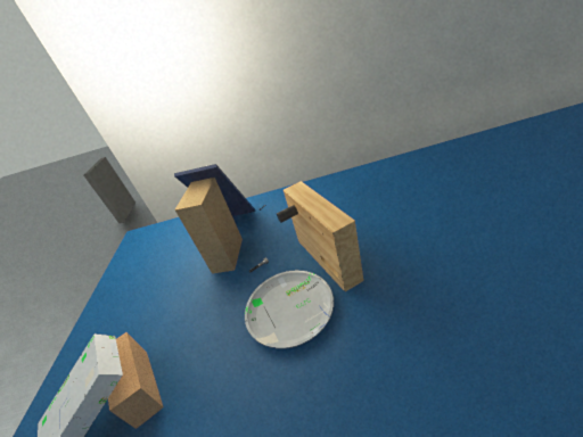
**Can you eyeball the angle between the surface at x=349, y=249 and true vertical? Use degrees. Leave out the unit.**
0

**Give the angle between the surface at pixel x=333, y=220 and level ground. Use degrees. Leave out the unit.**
0

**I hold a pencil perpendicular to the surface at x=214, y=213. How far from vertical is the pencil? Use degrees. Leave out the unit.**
90

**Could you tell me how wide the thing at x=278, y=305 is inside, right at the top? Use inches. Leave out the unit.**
5

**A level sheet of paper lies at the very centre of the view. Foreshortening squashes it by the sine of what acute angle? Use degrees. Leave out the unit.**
35

